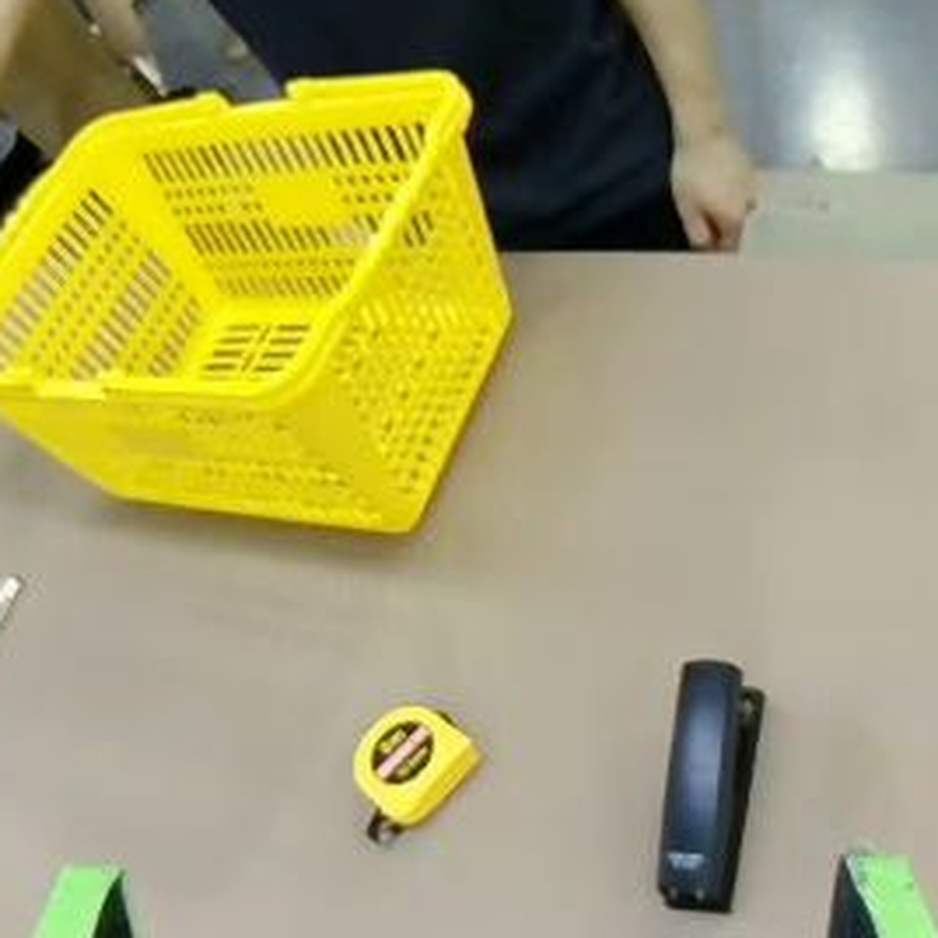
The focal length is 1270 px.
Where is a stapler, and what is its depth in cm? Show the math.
Pixel: (708, 782)
Endpoints: (690, 911), (726, 662)
Size in pixels = √((726 − 690)² + (911 − 662)²) = 252 px
True size ≈ 12.0 cm
Distance from the camera = focal length × true size ÷ size in pixels = 1270 × 12.0 ÷ 252 = 60.5 cm
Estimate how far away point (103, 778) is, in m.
0.785
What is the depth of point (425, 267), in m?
0.753
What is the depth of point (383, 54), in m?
0.957
